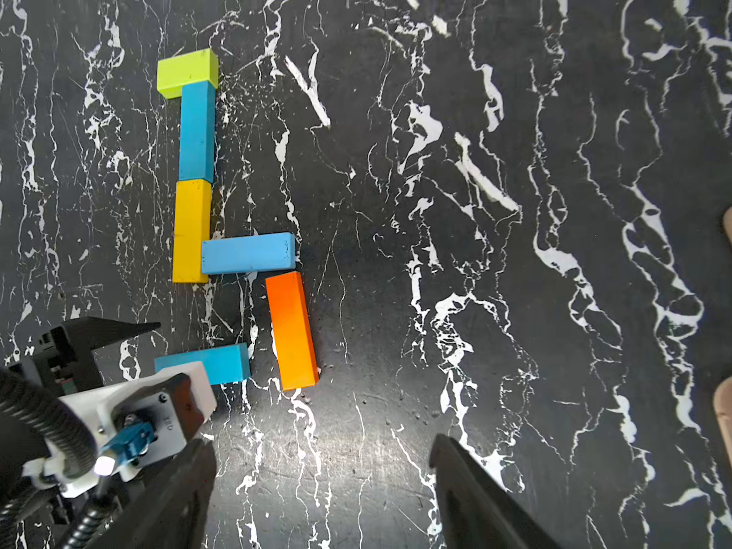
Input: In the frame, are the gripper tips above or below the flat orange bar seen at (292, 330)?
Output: In the frame, the gripper tips are below the flat orange bar seen at (292, 330).
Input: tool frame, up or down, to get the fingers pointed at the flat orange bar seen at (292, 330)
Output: You'd move down.
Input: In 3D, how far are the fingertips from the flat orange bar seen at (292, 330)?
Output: Estimated at 0.163 meters.
